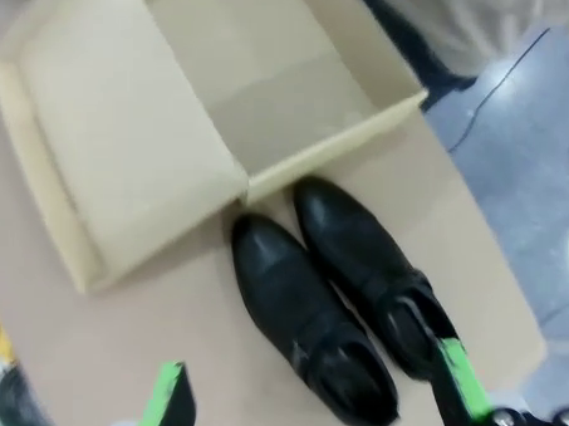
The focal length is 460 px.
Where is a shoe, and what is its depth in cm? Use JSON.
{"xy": [293, 304], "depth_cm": 44.8}
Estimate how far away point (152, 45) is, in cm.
41.3
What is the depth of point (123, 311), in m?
0.48
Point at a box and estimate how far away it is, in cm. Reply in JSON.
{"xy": [197, 60], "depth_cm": 53.9}
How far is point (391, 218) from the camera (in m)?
0.55
